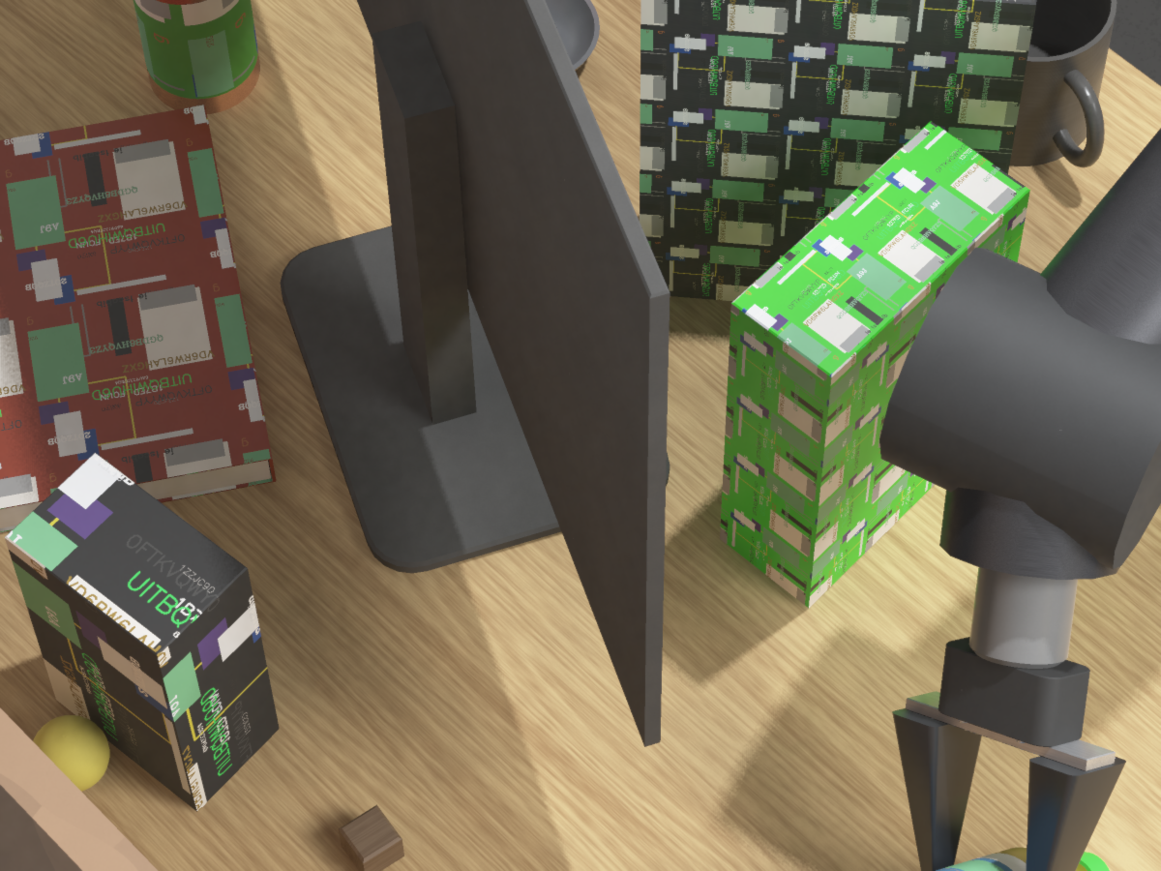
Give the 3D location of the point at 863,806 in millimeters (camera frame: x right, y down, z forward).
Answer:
(144, 189, 1643)

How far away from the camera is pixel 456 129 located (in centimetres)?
154.9

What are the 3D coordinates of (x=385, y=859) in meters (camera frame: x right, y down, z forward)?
(-0.098, 0.213, 1.619)

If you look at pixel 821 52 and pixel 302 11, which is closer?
pixel 821 52

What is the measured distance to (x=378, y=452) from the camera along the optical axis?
5.738 ft

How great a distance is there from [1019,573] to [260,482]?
48.3 cm

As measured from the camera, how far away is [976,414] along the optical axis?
4.676 feet

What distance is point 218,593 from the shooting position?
59.89 inches

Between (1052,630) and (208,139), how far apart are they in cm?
62.7

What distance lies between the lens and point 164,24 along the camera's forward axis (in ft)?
5.974

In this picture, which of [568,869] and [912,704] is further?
[568,869]

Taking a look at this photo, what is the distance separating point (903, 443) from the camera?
1452 millimetres

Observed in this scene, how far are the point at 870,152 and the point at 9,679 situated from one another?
0.528m

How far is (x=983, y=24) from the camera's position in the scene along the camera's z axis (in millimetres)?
1588

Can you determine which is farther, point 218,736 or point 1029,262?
point 1029,262

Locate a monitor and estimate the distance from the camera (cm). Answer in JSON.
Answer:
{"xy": [546, 305], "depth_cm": 144.9}

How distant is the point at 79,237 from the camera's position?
5.942 ft

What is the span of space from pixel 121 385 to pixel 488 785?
1.011 feet
